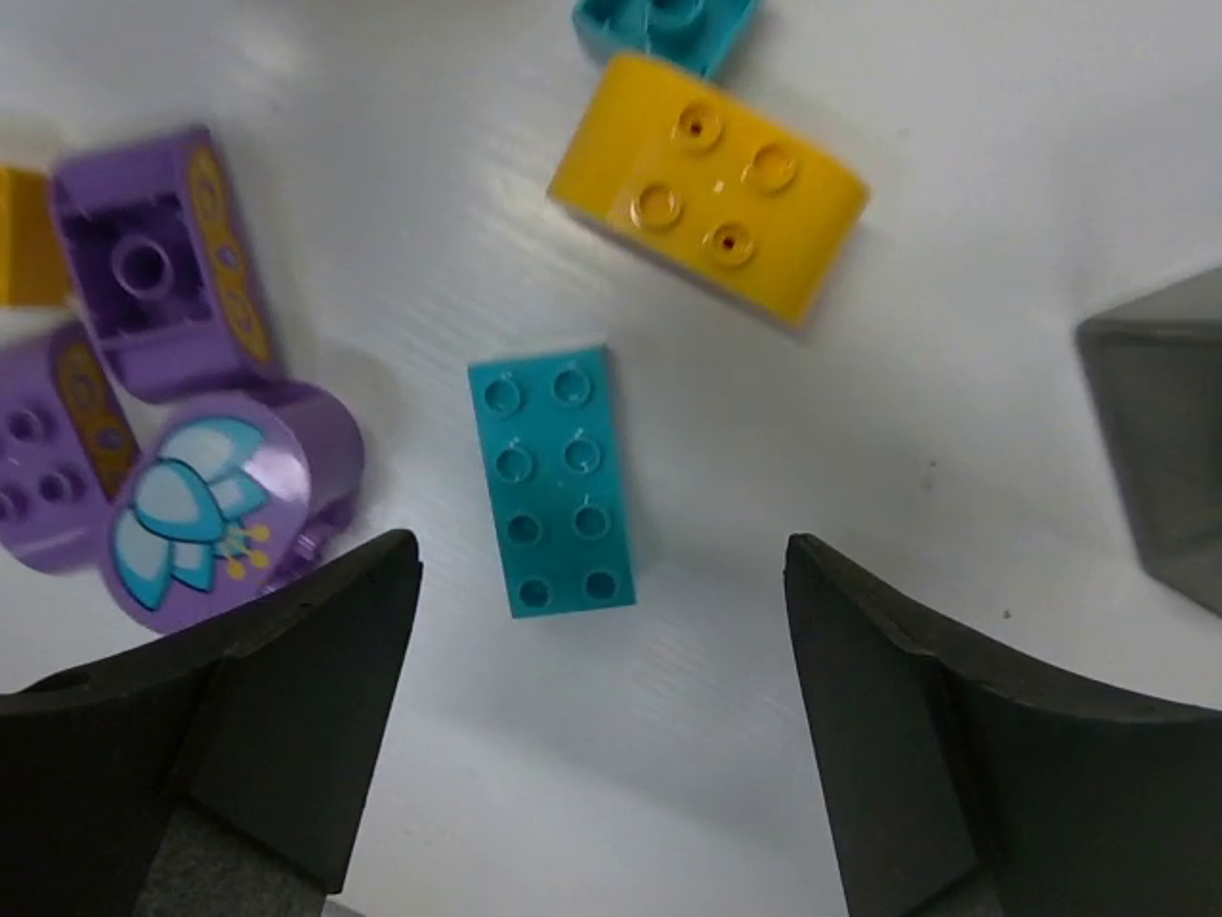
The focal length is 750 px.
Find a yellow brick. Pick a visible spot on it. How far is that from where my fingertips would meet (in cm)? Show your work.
Where the fingertips would meet: at (598, 549), depth ≈ 14.9 cm
Yellow brick: at (673, 163), depth ≈ 14.4 cm
Forward = object depth - fingertip depth = 14.4 - 14.9 = -0.5 cm
Right of the fingertips ≈ 1.5 cm
Down from the fingertips ≈ -7.5 cm
Total distance = √(forward² + right² + down²) = √((-0.5)² + 1.5² + (-7.5)²) = 7.7 cm
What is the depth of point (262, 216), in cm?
18.4
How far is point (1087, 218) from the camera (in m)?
0.18
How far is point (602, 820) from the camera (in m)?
0.22
